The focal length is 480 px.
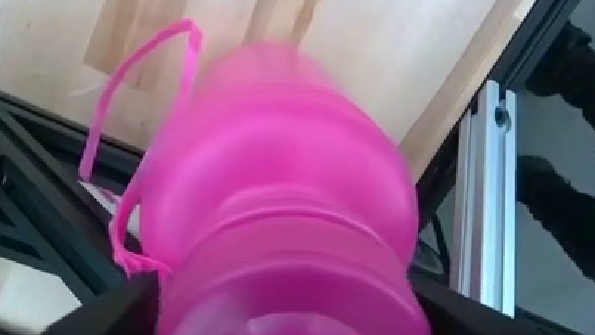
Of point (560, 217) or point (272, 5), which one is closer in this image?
point (272, 5)

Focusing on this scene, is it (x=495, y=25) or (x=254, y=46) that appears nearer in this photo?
(x=254, y=46)

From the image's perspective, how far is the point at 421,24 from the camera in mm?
249

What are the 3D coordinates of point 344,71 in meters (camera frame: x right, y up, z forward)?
(0.022, 0.047, 0.248)

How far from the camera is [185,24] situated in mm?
221

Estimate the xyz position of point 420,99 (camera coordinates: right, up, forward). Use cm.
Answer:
(6.2, 3.5, 26.3)

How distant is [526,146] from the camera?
1.28 meters

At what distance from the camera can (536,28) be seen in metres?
0.26

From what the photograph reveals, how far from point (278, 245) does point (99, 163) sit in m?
0.17

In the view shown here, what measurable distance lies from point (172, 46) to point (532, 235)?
131.8 cm

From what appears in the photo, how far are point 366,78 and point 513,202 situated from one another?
9.2cm

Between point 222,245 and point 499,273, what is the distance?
179mm

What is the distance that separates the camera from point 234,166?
0.348 feet

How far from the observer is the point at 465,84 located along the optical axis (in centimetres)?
26.5

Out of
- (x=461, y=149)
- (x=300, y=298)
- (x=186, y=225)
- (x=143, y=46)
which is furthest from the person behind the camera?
(x=461, y=149)

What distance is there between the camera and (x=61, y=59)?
21.4 centimetres

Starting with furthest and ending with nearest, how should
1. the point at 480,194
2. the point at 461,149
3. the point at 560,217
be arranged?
the point at 560,217, the point at 461,149, the point at 480,194

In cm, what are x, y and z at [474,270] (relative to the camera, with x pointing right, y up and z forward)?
(7.9, -4.7, 22.4)

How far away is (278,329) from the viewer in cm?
7.4

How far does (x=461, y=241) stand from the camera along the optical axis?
237 millimetres

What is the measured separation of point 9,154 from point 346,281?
0.14 metres

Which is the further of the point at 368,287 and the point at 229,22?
the point at 229,22

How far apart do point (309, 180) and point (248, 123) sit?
0.02 m
